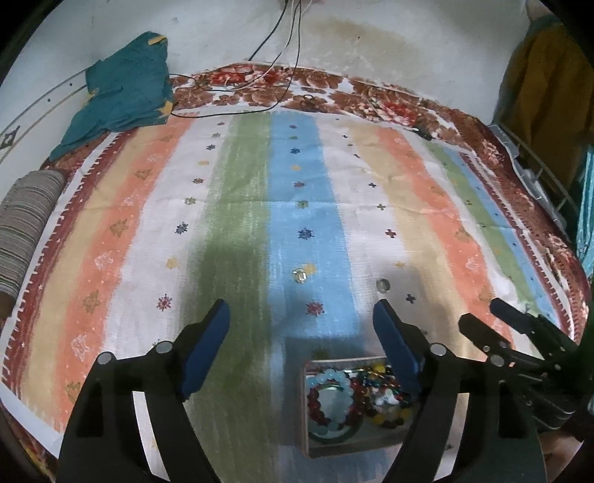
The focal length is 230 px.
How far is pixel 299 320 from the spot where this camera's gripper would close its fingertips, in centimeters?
14.2

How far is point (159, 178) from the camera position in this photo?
36.8cm

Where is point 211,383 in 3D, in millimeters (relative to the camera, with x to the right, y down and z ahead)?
(-94, 146, 195)

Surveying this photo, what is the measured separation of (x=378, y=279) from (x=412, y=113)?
796mm

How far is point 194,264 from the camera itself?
278 millimetres

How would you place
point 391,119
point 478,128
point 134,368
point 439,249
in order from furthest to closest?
1. point 478,128
2. point 391,119
3. point 439,249
4. point 134,368

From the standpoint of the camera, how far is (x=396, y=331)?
9.0cm

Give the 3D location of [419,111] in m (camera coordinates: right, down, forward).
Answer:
(0.503, -0.567, 0.752)

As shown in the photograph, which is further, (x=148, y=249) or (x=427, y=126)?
(x=427, y=126)

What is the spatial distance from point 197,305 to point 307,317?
134 mm

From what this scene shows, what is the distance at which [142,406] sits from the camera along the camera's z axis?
0.156 m

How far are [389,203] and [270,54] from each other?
804 millimetres

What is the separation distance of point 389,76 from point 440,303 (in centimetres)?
97.8

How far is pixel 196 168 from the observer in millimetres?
396

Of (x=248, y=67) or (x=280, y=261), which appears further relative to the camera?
(x=248, y=67)

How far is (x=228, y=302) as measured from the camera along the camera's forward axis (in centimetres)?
25.7

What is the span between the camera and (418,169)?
0.520m

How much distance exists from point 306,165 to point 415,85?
85.7cm

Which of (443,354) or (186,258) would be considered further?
(186,258)

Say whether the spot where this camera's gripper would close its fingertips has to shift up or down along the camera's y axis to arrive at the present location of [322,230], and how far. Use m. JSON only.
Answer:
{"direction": "up", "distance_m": 0.058}

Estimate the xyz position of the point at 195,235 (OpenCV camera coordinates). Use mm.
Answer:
(-153, -14, 305)

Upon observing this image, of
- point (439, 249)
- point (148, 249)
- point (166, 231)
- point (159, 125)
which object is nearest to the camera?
point (148, 249)

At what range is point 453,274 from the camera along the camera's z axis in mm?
335

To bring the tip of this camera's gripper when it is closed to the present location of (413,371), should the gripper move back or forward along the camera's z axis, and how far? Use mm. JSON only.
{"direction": "back", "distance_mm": 61}

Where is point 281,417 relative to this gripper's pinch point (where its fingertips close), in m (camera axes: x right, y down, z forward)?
(-0.020, 0.143, 0.055)

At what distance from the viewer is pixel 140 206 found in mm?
321

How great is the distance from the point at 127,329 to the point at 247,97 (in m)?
0.735
